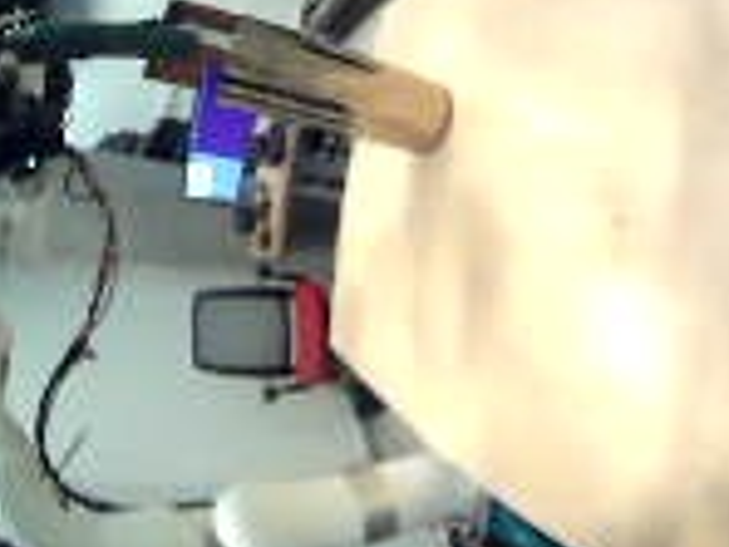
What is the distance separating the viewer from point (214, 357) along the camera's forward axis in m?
1.965

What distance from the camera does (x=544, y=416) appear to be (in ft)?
0.990

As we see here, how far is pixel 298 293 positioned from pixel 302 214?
0.797 m

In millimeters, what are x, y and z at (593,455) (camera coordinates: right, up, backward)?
(170, -159, -251)

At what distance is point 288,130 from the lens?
1414 millimetres

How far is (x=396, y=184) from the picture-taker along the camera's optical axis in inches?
23.10

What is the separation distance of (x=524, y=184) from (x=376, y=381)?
1.392 feet

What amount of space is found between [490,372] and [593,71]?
0.317 m

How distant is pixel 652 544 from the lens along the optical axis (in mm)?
195

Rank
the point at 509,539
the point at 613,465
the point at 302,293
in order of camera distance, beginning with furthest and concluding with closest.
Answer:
the point at 302,293, the point at 509,539, the point at 613,465

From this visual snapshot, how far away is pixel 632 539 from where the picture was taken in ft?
0.692

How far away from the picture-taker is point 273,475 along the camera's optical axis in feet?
6.272

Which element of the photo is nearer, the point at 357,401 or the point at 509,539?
the point at 509,539

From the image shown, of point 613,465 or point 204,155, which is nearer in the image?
point 613,465

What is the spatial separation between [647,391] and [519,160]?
248mm

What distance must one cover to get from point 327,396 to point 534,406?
2307 mm

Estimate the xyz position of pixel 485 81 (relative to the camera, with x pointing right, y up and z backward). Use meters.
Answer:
(0.131, 0.232, -0.394)

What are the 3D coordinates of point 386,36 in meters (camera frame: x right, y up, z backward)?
(0.011, 0.491, -0.709)

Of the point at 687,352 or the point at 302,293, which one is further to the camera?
the point at 302,293

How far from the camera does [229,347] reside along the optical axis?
200.2 centimetres

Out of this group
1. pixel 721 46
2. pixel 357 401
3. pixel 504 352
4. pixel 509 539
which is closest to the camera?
pixel 721 46

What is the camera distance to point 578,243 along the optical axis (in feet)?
0.878

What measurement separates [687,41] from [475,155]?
0.262m
